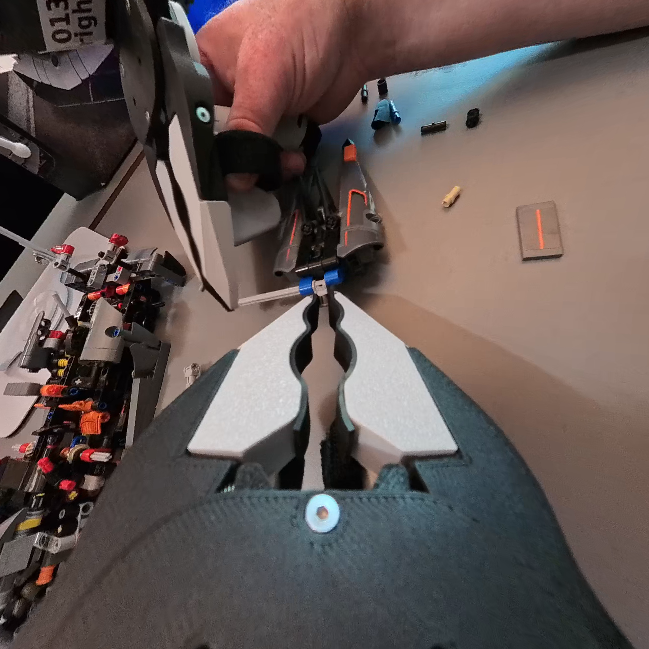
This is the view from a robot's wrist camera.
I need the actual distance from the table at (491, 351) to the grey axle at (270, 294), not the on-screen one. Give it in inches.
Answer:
Best guess: 5.1 inches.
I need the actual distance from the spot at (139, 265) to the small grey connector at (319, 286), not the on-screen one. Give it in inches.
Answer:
Best guess: 6.6 inches.
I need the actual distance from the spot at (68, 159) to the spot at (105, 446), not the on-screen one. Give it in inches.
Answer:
Best guess: 14.8 inches.
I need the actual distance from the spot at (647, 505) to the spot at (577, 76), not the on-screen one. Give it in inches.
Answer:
Best guess: 8.8 inches.
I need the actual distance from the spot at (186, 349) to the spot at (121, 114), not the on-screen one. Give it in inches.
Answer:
Best guess: 15.1 inches.
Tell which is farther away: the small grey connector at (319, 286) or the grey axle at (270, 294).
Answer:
It would be the grey axle.
